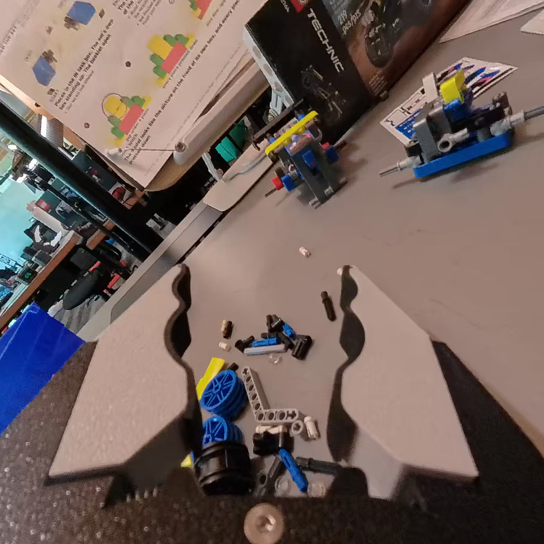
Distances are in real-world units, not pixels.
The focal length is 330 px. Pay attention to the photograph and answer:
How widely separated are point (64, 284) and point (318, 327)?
5.685 feet

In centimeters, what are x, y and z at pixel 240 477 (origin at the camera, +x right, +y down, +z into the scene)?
(-1.5, 10.2, 15.2)

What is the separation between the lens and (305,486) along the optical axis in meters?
0.143

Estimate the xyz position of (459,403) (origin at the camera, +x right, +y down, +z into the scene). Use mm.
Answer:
(43, 30, 72)

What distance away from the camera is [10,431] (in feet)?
0.210

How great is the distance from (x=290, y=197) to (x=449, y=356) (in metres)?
0.308

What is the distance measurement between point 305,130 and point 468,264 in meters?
0.190

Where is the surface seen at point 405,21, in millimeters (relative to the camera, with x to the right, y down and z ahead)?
(137, -254, 363)

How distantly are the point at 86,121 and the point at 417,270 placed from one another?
1.362 ft

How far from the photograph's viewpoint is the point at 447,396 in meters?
0.074

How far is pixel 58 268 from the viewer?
1572 millimetres

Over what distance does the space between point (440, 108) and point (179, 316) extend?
0.196m

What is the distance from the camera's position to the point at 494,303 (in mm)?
150

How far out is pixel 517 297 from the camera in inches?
5.72

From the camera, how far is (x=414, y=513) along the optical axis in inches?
1.93

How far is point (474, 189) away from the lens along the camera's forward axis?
0.668ft

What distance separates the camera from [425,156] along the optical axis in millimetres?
228

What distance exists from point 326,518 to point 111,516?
3.4 centimetres
